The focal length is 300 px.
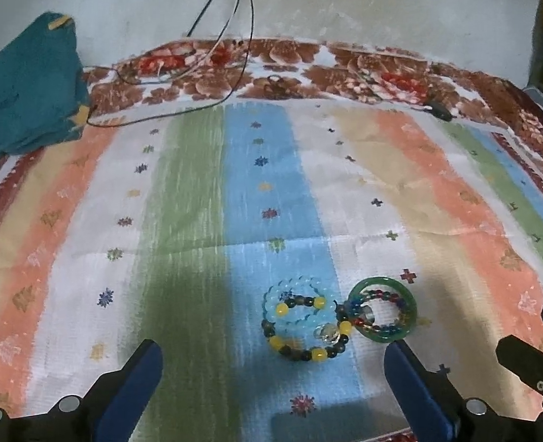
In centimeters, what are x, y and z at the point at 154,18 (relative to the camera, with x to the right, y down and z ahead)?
(-34.2, -62.1, 71.6)

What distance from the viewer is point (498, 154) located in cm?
58.7

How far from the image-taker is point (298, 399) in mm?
220

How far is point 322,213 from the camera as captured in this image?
14.92 inches

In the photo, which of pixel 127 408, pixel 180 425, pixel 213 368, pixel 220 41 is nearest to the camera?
pixel 127 408

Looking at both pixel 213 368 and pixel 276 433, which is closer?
pixel 276 433

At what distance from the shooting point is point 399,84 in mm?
742

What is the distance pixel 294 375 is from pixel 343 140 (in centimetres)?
41.4

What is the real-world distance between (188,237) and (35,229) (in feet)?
0.814

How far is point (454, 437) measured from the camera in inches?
2.07

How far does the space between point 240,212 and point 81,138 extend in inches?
16.61

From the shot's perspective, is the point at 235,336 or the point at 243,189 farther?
the point at 243,189

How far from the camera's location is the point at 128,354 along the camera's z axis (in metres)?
0.234

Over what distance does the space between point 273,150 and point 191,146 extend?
136mm

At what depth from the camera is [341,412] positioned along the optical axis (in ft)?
0.693

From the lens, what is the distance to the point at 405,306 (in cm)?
28.4

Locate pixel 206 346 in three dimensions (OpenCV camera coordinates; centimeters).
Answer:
(-5.8, 11.0, 24.8)
